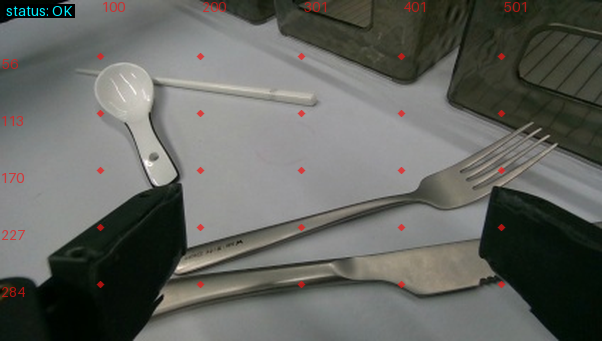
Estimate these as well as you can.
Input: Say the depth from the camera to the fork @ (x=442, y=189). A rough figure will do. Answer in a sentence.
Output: From the viewpoint of this photo, the fork @ (x=442, y=189) is 16 cm away.
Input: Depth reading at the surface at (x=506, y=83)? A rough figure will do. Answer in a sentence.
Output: From the lens, the surface at (x=506, y=83) is about 17 cm away.
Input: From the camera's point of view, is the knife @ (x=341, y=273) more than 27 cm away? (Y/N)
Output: N
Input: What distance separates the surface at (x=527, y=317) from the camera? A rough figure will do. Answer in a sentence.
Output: The distance from the camera to the surface at (x=527, y=317) is 12 cm.
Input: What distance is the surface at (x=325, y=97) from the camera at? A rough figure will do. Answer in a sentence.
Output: The distance from the camera to the surface at (x=325, y=97) is 22 cm.
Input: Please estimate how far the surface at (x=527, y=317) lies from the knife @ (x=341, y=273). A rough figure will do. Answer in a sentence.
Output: From the surface at (x=527, y=317) to the knife @ (x=341, y=273) it is 7 cm.
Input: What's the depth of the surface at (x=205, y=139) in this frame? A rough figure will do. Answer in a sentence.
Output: Relative to the camera, the surface at (x=205, y=139) sits at a depth of 21 cm.
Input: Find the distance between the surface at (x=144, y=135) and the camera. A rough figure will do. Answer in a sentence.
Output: The camera sees the surface at (x=144, y=135) at a depth of 22 cm.
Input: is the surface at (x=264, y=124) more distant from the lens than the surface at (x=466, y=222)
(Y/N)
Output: Y
